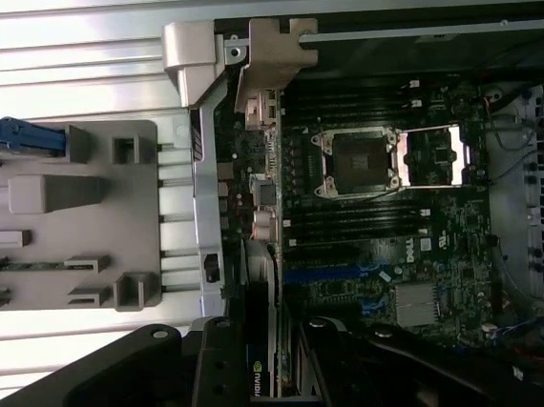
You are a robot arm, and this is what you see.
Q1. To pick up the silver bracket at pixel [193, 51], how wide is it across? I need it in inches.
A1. 1.6 inches

